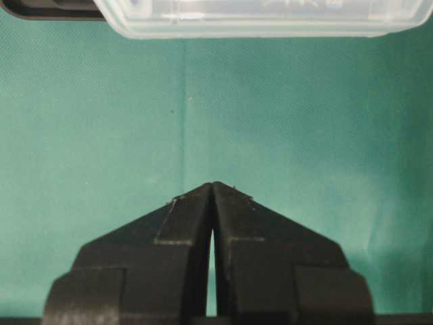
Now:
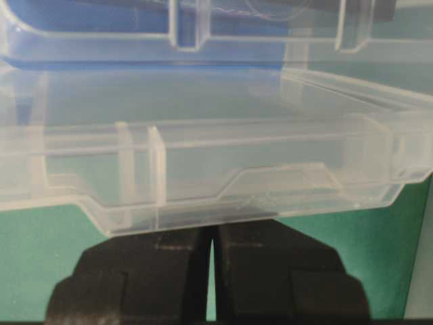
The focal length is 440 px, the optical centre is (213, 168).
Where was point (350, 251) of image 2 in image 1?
[372, 155]
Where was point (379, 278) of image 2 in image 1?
[403, 185]
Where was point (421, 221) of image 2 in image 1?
out of view
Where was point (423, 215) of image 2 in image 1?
out of view
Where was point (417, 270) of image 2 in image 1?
out of view
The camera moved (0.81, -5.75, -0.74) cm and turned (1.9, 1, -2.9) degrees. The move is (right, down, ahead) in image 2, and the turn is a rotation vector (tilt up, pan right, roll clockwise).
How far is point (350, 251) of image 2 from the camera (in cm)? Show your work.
Match in image 1: (372, 155)
Lens distortion: small
With the camera's turn undone = (372, 155) rotated by (-1.9, -1, 2.9) degrees = (363, 177)
Parallax in y = 177 − 251 = -74 px
Pixels from centre = 177 − 168 = 9 px
Depth = (focal length × move down − pixels from centre × move ahead) ÷ parallax = (440 × (-5.75) − 9 × (-0.74)) ÷ (-74) = (-2530 − (-6.66)) ÷ (-74) = -2523.34 ÷ (-74) = 34.1 cm
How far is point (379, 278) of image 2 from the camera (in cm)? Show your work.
Match in image 1: (403, 185)
Lens distortion: small
With the camera's turn undone = (403, 185) rotated by (-1.9, -1, 2.9) degrees = (393, 209)
Parallax in y = 209 − 278 = -69 px
Pixels from centre = 209 − 168 = 41 px
Depth = (focal length × move down − pixels from centre × move ahead) ÷ parallax = (440 × (-5.75) − 41 × (-0.74)) ÷ (-69) = (-2530 − (-30.34)) ÷ (-69) = -2499.66 ÷ (-69) = 36.2 cm
